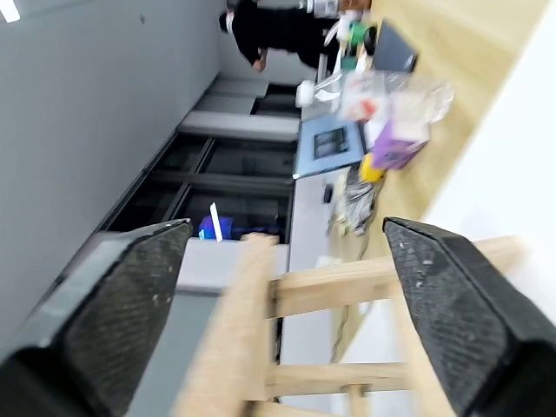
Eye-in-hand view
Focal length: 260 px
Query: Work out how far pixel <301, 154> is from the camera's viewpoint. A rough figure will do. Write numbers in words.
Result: thirty-four inches
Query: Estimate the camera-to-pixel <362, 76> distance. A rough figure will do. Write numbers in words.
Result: sixteen inches
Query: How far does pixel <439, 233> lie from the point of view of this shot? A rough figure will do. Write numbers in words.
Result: three inches
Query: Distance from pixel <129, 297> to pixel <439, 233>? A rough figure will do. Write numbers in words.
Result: three inches
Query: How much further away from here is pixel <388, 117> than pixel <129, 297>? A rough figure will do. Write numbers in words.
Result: fourteen inches
